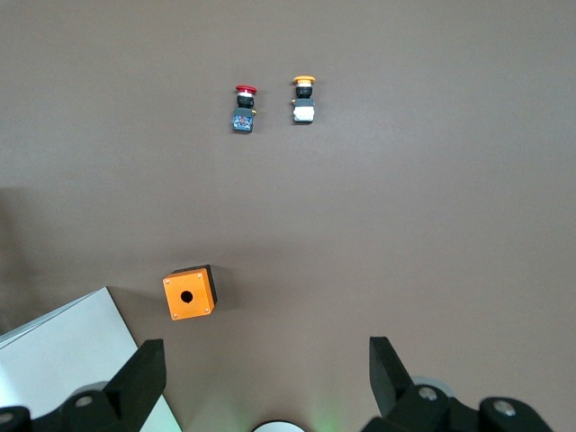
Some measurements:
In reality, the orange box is eight centimetres wide.
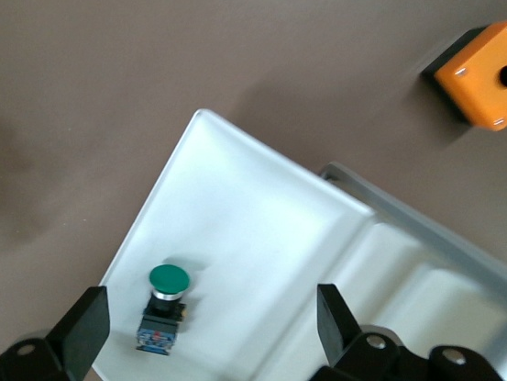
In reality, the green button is four centimetres wide.
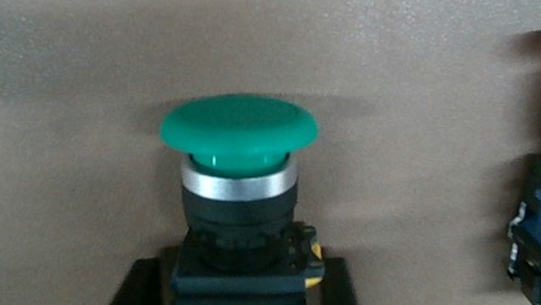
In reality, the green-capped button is four centimetres wide.
